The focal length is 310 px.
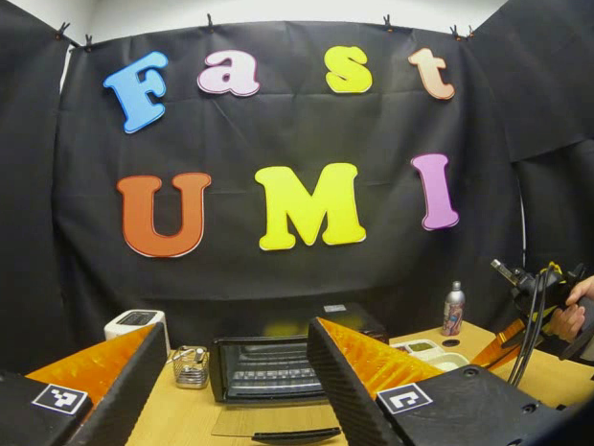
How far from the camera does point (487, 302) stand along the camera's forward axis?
0.955 metres

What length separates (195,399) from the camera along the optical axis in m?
0.527

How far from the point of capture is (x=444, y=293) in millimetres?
961

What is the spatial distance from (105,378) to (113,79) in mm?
1205

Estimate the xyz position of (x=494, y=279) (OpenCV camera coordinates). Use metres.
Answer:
(0.755, 0.257, 0.962)

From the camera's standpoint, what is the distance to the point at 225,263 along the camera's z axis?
2.895 feet

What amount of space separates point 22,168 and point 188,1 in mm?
1353

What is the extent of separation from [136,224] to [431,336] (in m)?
0.976

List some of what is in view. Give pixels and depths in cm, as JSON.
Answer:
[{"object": "open oven", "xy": [268, 369], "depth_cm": 61.3}]

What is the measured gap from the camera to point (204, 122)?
93.1cm

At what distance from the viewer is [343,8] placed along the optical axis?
3.748 ft

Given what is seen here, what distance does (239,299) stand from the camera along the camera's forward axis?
0.870 meters

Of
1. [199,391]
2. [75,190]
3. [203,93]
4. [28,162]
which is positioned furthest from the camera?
[203,93]

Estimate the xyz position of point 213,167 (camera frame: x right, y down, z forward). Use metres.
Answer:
(-0.262, -0.198, 0.921)

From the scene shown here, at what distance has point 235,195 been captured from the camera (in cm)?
91.7

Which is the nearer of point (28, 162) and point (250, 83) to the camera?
point (28, 162)

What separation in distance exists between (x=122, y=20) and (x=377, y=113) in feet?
4.817
